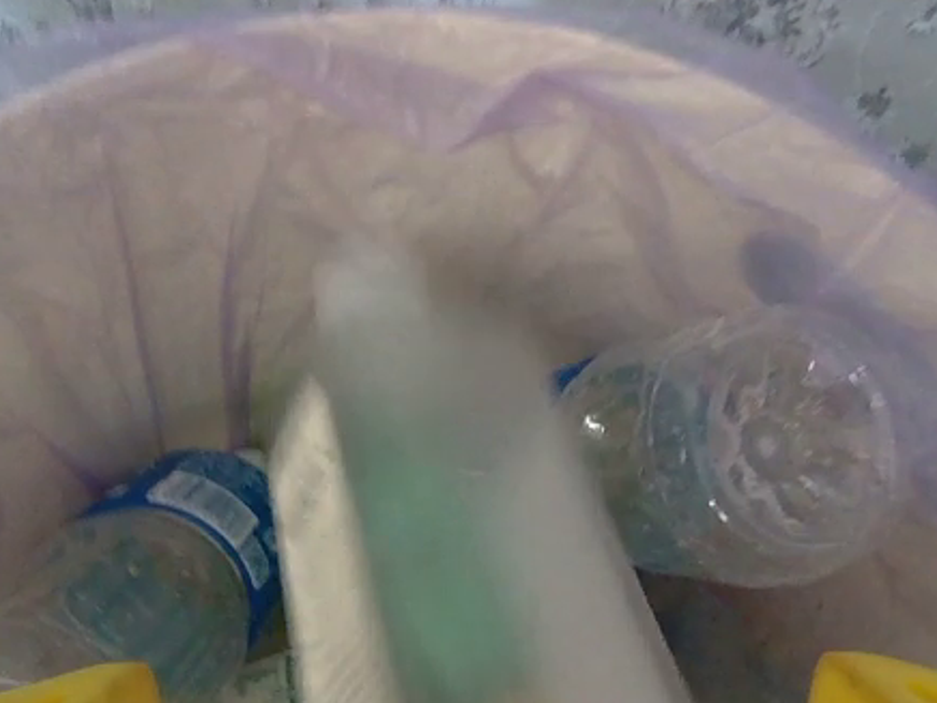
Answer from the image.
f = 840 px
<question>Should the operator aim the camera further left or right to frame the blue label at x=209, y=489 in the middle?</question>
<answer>Left</answer>
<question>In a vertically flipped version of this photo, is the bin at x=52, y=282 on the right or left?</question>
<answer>Left</answer>
